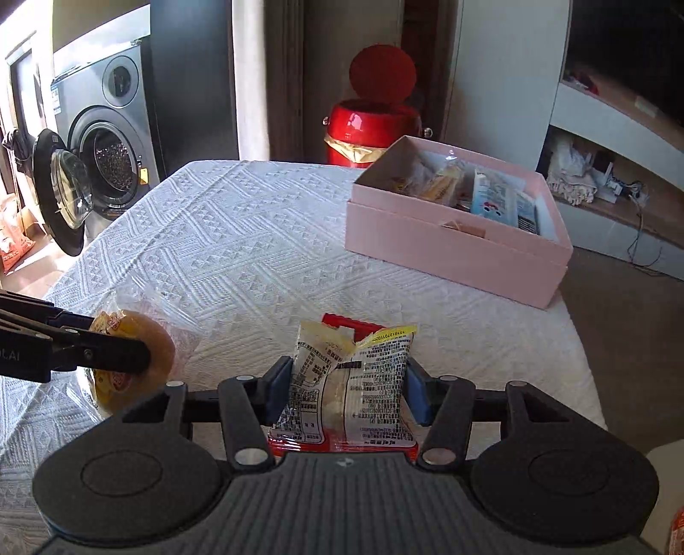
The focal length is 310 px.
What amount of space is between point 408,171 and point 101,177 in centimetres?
133.8

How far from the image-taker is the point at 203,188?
0.392m

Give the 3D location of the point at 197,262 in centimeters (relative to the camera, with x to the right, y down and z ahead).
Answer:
(-13.9, -2.4, 27.7)

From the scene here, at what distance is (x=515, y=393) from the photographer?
8.1cm

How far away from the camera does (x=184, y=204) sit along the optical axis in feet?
1.182

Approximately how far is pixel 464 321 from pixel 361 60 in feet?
2.816

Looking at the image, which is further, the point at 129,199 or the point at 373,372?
the point at 129,199

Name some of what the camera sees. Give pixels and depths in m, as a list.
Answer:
- white printed snack packet (349, 376): 0.117 m
- pink box (452, 247): 0.251 m
- red packet (351, 322): 0.229 m

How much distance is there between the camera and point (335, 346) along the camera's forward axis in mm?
127

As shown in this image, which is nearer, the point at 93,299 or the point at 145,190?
the point at 93,299

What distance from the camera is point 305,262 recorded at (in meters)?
0.283

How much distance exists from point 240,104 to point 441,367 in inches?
28.72

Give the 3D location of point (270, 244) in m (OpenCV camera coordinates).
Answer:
(-0.072, -0.042, 0.301)

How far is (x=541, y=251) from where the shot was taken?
0.220 meters

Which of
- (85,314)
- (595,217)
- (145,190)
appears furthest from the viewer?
(595,217)

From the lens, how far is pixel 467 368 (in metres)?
0.207

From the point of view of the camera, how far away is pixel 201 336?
21.5 centimetres

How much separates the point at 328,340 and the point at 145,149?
43.25 inches
